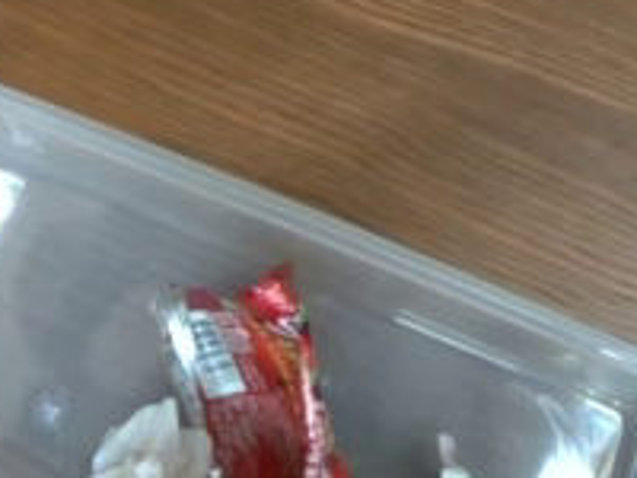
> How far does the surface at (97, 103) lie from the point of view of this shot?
43.8 cm
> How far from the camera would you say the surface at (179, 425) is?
39.5 cm
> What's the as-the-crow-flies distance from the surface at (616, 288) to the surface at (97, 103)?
22.3 cm
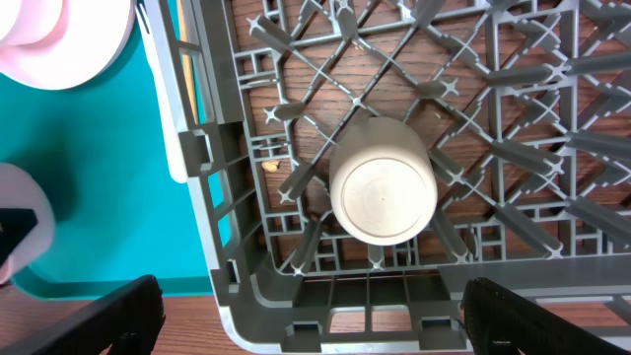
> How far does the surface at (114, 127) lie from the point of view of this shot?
31.7 cm
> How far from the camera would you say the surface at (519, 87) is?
24.0 cm
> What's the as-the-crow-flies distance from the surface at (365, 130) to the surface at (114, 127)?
25.8 cm
